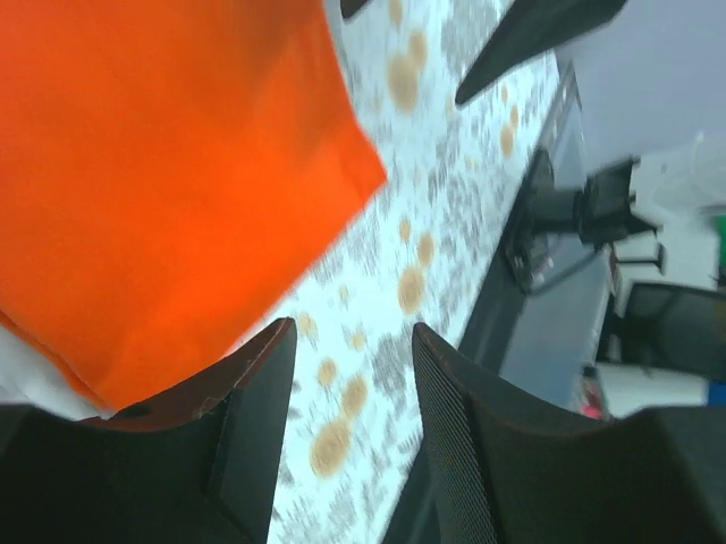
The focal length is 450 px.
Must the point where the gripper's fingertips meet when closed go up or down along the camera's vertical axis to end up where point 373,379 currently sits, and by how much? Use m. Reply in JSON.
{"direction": "down", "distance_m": 0.064}

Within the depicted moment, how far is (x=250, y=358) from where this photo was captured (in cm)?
10.6

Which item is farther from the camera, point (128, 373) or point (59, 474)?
point (128, 373)

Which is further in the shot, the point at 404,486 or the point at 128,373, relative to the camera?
the point at 404,486

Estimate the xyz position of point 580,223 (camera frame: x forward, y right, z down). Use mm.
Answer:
(527, 269, -62)

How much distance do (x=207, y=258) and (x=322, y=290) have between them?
10.7cm

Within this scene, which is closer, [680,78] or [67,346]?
[67,346]

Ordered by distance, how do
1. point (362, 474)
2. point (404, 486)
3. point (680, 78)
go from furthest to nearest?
point (680, 78) → point (404, 486) → point (362, 474)

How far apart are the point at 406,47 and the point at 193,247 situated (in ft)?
0.865

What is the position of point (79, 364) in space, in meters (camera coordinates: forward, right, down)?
(0.174, -0.108, 0.035)

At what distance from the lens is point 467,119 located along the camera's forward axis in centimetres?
45.3

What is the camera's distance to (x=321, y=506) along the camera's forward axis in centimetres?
31.6

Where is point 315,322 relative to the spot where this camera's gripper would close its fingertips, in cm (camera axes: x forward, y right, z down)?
(15.2, -2.4, 1.3)

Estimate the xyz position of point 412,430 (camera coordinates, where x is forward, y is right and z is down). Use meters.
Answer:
(0.404, 0.053, 0.140)

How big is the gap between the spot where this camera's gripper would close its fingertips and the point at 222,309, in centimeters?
9.4

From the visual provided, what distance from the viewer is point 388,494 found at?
14.99 inches

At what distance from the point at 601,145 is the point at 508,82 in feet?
1.205

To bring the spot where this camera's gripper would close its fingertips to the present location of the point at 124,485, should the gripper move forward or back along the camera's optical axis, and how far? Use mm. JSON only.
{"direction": "back", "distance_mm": 101}

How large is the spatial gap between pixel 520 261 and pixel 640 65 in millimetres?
377

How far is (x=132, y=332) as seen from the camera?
18.7 cm

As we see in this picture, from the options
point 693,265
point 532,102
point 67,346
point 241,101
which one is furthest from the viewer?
point 693,265

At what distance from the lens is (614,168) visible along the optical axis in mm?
499

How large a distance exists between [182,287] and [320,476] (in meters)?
0.184

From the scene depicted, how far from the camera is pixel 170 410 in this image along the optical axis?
2.92 inches

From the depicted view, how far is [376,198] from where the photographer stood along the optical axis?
34.4cm

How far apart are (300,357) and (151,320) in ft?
0.384

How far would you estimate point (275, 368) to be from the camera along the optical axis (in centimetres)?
11.9
